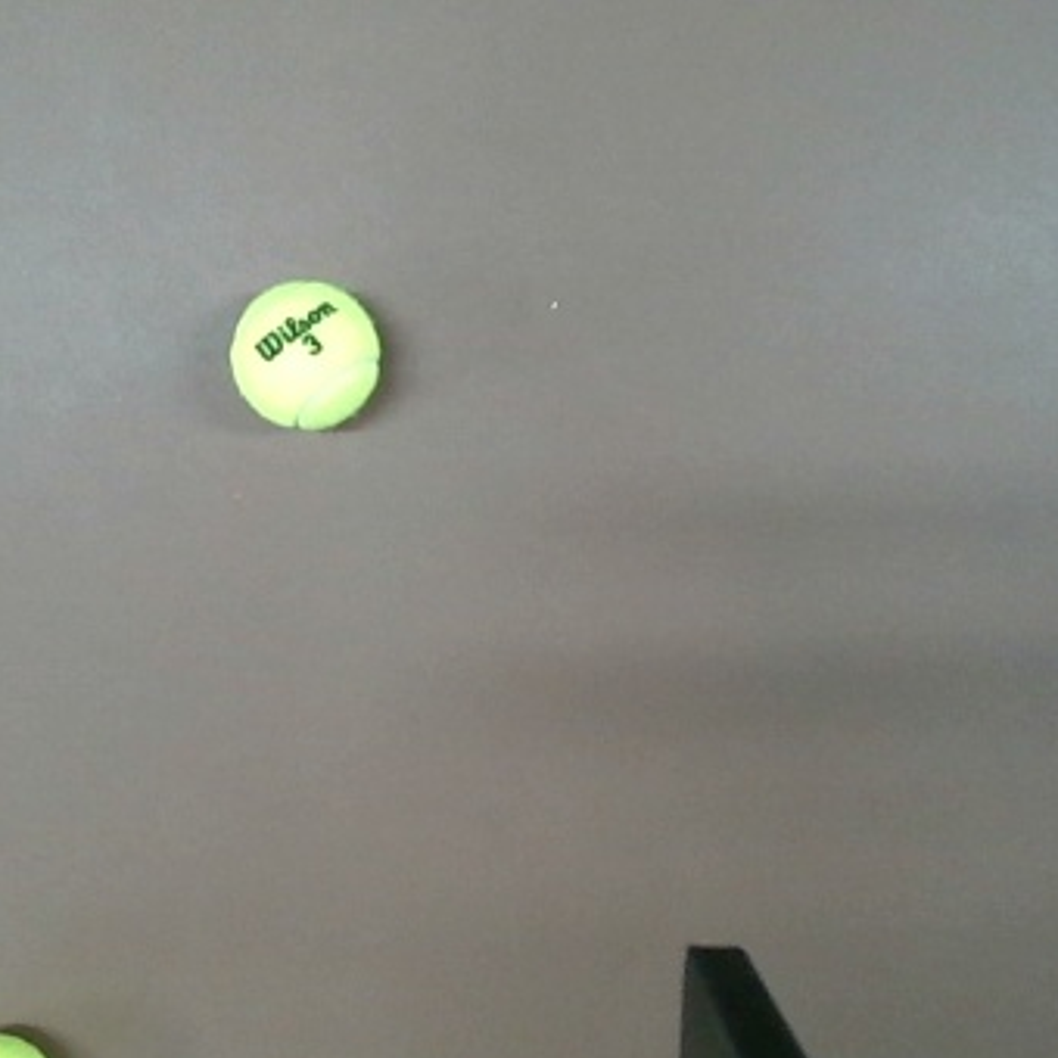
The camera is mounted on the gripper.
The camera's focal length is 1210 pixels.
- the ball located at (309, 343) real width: 6.7 centimetres.
